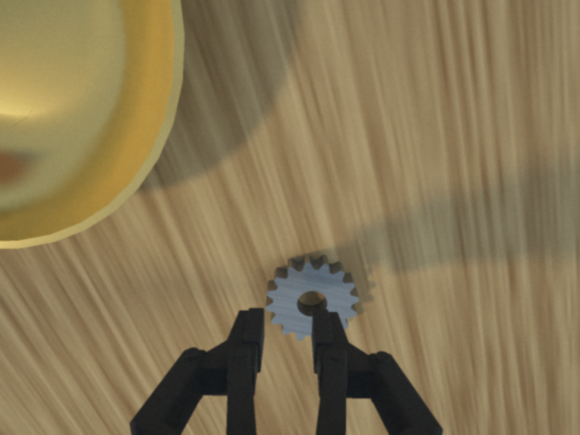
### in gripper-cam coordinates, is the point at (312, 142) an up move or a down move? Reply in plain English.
To face the point at (312, 142) head-on, the arm should shift in its camera frame up.

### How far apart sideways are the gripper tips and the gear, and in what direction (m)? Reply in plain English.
The side-to-side move that centers the gripper on the gear is 0.009 metres right.

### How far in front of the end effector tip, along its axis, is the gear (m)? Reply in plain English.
For the fingertips to be even with the gear, the arm must advance 0.026 metres.

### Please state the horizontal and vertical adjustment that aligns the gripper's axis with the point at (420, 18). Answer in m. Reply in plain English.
Pointing the fingers straight at the point at (420, 18) calls for a shift of 0.049 metres right and 0.112 metres up.

